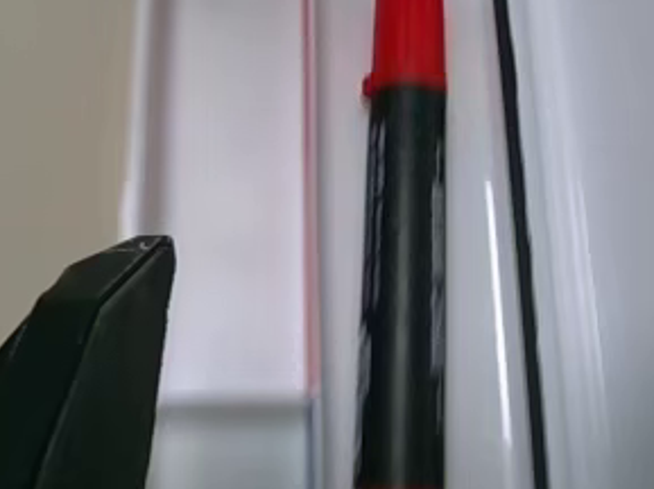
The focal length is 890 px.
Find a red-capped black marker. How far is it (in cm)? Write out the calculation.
Pixel: (403, 272)
Edges: (364, 250), (443, 251)
Apparent size = sqrt((443 - 364)^2 + (251 - 250)^2) = 79 px
Actual size ≈ 1.6 cm
Distance from the camera = focal length * actual size / apparent size = 890 * 1.6 / 79 = 18.0 cm
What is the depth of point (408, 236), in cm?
18.3
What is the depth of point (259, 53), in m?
0.199
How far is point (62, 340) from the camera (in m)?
0.090
